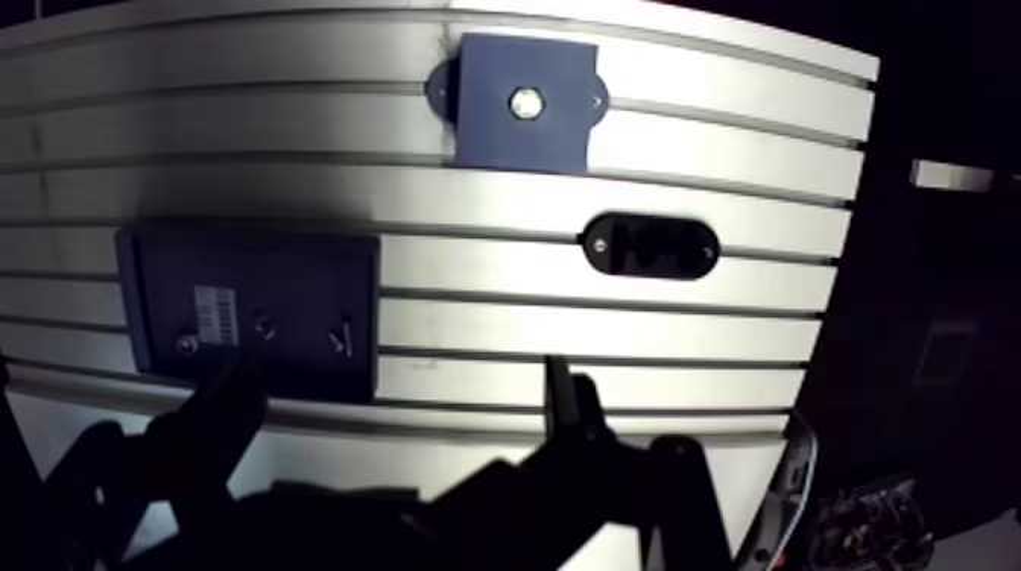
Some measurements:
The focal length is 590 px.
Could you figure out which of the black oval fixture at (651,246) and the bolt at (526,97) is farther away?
the black oval fixture
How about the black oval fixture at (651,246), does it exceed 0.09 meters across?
no
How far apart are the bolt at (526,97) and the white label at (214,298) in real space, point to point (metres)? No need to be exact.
about 0.28 meters
